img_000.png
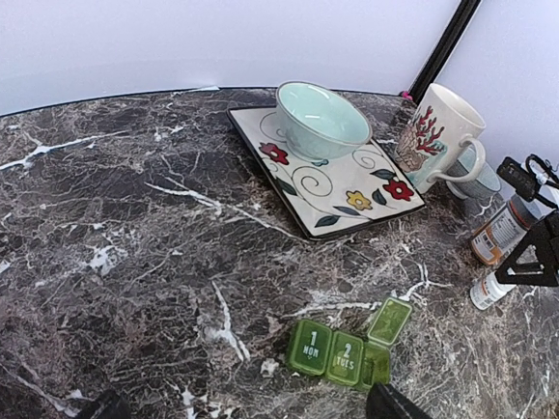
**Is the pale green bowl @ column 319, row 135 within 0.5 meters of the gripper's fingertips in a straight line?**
yes

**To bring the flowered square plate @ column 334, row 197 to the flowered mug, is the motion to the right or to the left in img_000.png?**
right

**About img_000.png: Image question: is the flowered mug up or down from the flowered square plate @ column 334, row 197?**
up

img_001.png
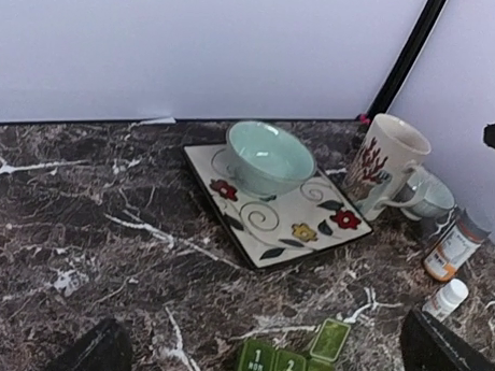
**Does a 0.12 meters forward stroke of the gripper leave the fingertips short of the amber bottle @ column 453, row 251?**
yes

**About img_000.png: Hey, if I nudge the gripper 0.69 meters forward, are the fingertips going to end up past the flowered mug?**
yes

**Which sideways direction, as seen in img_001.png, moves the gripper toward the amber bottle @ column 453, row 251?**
right

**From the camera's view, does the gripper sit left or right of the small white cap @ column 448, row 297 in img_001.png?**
left

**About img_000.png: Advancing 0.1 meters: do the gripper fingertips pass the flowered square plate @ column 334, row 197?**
no

